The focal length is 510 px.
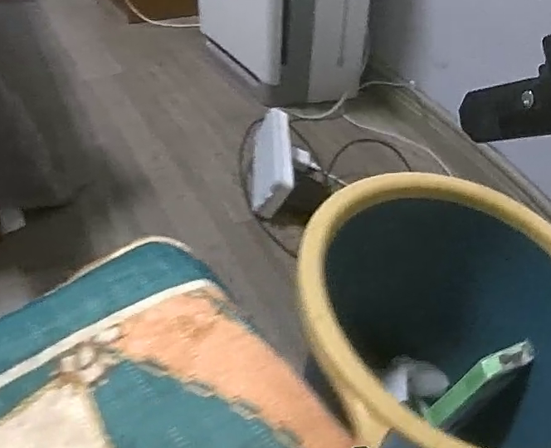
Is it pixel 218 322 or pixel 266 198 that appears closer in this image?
pixel 218 322

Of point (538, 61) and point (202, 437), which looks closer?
point (202, 437)

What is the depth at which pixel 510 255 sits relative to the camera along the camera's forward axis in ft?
1.365

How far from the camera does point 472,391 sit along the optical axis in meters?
0.392

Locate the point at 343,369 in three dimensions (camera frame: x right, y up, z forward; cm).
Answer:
(3.8, -7.3, 25.9)

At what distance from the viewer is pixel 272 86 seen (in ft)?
3.326

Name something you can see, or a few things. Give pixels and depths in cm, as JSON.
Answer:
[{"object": "wood floor", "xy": [149, 100], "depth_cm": 103.3}, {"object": "rug", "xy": [48, 433], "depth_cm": 23.6}]

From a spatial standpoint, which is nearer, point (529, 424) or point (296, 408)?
point (296, 408)

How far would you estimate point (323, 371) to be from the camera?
0.274m

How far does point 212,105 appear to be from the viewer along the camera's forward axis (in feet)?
3.382

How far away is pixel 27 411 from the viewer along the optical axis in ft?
0.791

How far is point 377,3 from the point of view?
1.040 meters

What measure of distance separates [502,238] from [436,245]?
2.39 inches

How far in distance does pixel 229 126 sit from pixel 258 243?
1.079 ft

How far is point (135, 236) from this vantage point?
706 mm

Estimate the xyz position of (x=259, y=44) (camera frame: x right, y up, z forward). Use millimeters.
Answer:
(-16, 363, 998)

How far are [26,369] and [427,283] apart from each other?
353 millimetres

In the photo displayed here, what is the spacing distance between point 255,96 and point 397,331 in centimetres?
69.8
